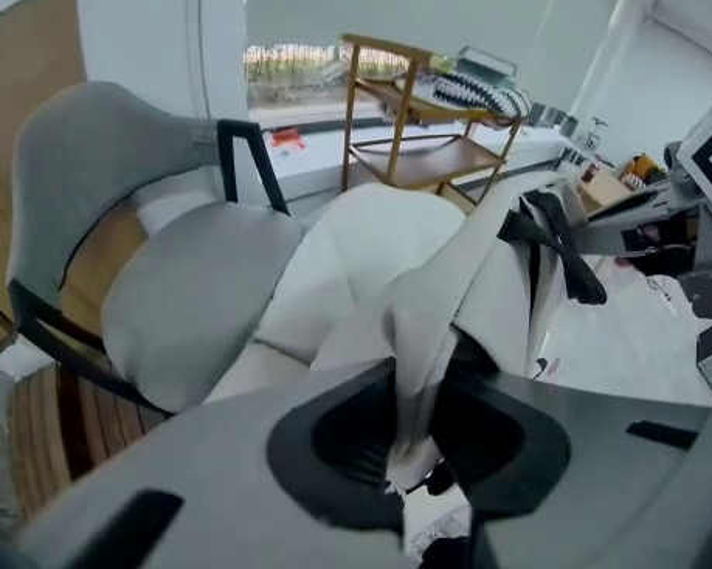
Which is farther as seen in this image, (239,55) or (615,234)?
(239,55)

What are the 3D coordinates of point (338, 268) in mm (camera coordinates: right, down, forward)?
(-34, -30, 462)

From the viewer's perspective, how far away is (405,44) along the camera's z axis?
61.2 cm

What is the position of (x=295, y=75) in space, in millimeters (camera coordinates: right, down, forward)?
(-270, -765, 678)

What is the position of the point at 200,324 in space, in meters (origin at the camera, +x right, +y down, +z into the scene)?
(-0.253, 0.071, 0.367)

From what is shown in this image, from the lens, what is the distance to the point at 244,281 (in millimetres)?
415

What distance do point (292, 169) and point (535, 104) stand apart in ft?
7.076

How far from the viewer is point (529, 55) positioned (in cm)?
78.0

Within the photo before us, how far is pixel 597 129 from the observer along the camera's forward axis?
4.777ft

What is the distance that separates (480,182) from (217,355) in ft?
5.627

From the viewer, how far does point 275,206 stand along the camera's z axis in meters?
0.537

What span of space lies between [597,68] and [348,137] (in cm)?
318.6

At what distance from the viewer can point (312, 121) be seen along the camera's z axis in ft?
2.765

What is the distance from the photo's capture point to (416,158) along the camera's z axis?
712mm

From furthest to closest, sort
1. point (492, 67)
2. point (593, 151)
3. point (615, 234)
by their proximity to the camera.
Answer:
point (593, 151)
point (492, 67)
point (615, 234)

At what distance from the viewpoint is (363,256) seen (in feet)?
1.596

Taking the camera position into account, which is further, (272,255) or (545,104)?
(545,104)

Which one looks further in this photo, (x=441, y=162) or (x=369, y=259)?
(x=441, y=162)

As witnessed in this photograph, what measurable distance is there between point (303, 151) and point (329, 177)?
5.67 inches

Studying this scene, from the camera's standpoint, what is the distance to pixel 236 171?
0.597 metres

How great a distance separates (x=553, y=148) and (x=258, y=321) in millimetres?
2805

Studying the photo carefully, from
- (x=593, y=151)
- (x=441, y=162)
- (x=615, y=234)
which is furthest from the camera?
(x=593, y=151)

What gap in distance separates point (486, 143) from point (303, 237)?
1.294 metres
